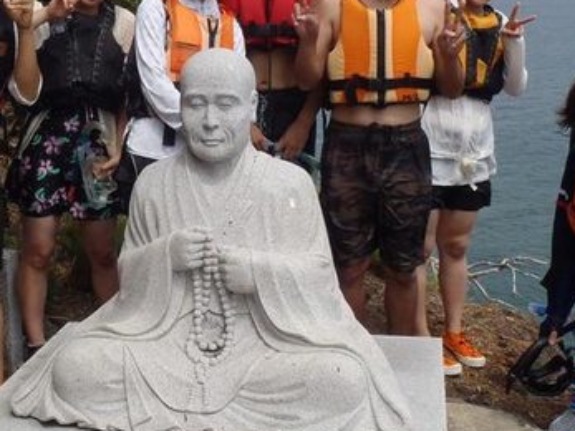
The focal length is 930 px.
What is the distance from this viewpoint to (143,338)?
12.6 ft

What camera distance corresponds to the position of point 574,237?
461 cm

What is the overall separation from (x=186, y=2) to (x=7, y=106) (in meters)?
3.49

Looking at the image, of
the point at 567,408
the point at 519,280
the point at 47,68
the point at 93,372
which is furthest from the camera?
the point at 519,280

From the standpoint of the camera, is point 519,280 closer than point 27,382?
No

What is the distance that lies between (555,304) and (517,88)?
3.71 ft

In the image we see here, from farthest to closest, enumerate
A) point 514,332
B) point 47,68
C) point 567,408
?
point 514,332 > point 567,408 > point 47,68

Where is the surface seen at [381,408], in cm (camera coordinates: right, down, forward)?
(36, 75, 370)

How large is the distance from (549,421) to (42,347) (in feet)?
8.89

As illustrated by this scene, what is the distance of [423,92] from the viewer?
15.3 feet

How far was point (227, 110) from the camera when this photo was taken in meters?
3.77

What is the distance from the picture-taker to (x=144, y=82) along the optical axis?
170 inches

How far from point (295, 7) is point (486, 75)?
3.74 ft

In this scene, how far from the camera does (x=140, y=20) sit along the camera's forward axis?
437 centimetres

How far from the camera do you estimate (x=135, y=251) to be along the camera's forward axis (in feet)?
12.8

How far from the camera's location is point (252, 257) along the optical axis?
3726mm

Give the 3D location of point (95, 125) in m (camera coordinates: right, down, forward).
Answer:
(-0.96, -0.45, 4.55)

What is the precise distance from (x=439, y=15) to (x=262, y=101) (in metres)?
1.01

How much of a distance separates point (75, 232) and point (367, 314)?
85.2 inches

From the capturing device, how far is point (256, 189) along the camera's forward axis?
3.85m

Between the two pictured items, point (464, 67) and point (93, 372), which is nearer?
point (93, 372)

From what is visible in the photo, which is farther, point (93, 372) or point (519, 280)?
point (519, 280)

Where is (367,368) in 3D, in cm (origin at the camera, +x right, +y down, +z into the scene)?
(31, 60, 373)
